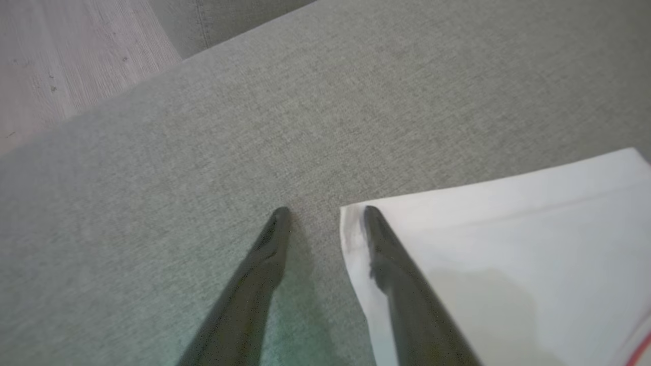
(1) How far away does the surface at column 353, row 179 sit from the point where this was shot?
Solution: I'd say 103 mm.
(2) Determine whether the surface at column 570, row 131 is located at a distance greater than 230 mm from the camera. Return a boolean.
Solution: false
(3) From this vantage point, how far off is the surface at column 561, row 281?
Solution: The depth is 93 mm.
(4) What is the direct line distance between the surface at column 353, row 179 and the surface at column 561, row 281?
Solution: Looks like 92 mm.
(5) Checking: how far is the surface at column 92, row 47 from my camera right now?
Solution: 500 mm from the camera.
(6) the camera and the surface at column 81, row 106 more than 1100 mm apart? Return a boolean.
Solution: false
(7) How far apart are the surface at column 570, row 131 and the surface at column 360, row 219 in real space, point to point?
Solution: About 107 mm apart.
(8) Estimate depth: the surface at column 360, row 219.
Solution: It's 100 mm away.
